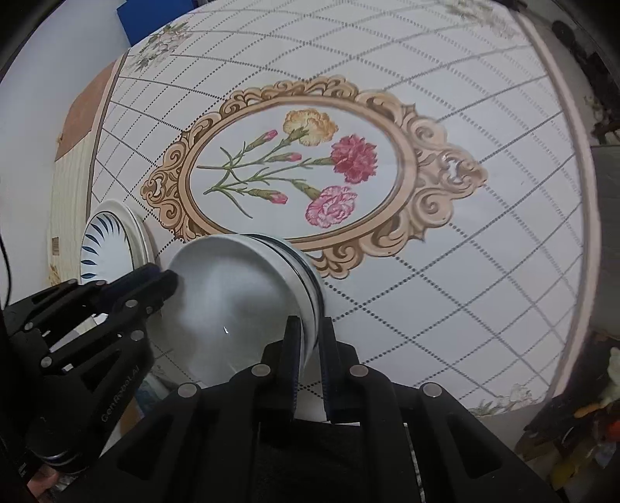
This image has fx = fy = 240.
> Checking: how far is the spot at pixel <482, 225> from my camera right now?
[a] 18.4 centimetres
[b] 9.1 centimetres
[a] 18.4 centimetres
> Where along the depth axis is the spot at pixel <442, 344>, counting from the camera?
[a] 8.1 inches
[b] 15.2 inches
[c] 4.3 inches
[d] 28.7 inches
[a] 8.1 inches
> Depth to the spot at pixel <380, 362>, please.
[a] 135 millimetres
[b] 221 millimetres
[b] 221 millimetres
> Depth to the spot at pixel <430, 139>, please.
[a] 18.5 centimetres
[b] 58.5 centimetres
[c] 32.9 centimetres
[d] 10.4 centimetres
[a] 18.5 centimetres
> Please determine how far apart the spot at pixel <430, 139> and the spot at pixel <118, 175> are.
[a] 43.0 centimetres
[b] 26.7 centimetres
[a] 43.0 centimetres
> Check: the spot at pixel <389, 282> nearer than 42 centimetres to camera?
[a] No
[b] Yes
[b] Yes
